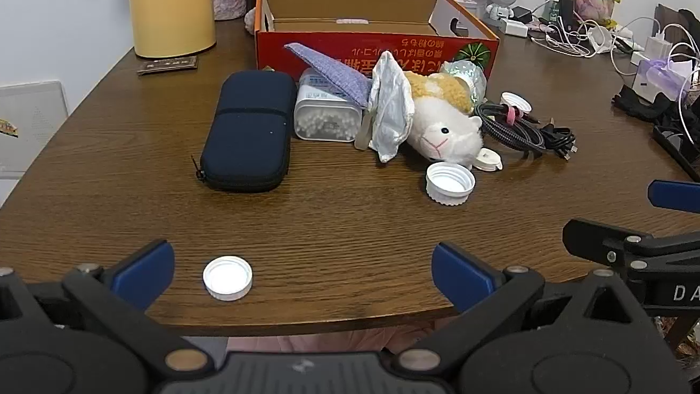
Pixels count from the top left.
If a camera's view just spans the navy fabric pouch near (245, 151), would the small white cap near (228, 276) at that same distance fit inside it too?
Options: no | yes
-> yes
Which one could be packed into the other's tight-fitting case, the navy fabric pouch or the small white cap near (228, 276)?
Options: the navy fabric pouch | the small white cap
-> the small white cap
